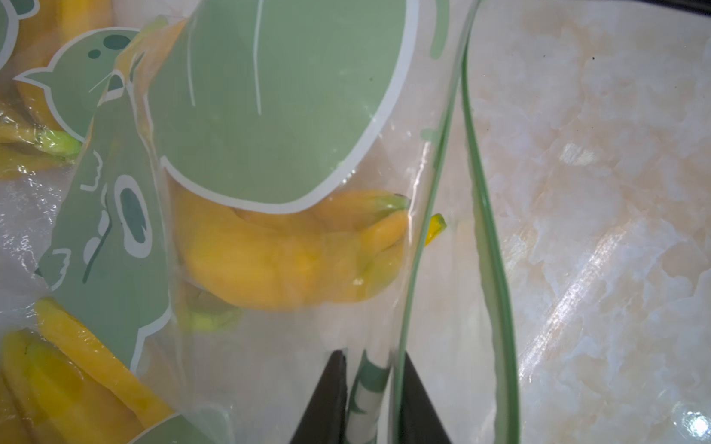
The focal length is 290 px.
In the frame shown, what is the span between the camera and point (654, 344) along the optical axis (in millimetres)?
194

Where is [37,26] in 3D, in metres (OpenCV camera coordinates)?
(-0.257, -0.149, 0.239)

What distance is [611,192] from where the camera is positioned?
202 millimetres

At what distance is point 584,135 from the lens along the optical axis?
20.6 centimetres

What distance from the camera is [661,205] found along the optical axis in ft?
0.640

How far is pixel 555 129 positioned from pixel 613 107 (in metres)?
0.044

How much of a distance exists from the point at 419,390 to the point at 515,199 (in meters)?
0.183

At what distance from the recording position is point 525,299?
0.211 m

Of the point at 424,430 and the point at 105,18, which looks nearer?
the point at 424,430

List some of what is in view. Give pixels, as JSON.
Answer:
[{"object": "banana", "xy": [283, 261]}]

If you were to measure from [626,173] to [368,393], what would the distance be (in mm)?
240

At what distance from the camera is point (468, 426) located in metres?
0.217

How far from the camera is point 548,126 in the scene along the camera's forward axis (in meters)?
0.211

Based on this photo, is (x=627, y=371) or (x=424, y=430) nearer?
(x=424, y=430)

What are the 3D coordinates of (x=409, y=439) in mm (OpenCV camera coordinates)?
(12, 44, 65)

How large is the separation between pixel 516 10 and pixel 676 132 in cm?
14.5

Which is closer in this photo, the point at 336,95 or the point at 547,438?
the point at 336,95

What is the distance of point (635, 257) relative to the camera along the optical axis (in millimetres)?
198
